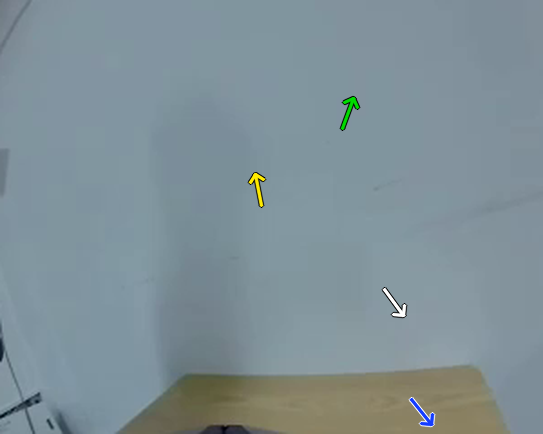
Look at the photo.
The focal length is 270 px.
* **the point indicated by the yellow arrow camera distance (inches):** 18.4
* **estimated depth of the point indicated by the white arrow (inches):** 15.4
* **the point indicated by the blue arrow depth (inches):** 10.0
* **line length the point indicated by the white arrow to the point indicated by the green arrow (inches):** 13.0
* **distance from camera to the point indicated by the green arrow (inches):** 16.1
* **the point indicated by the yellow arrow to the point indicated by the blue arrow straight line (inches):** 17.4
